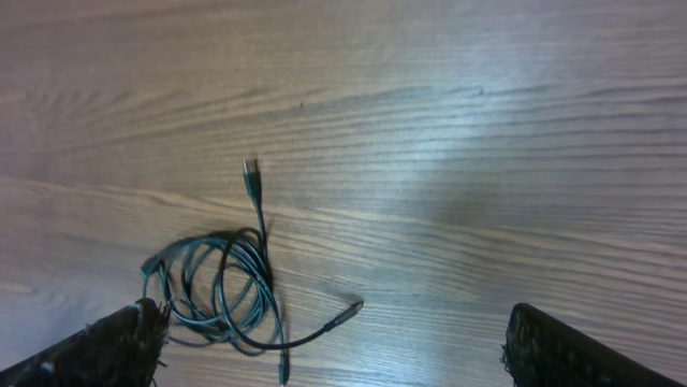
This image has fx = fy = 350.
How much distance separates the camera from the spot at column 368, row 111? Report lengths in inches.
Its depth is about 13.1 inches.
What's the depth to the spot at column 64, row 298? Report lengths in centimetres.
Depth: 49.6 centimetres.
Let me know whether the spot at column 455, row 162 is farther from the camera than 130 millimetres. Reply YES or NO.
YES
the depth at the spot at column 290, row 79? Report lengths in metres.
Somewhere near 0.355 metres.
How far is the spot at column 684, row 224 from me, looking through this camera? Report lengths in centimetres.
It's 26.4 centimetres away.
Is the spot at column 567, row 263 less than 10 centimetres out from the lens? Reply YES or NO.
NO
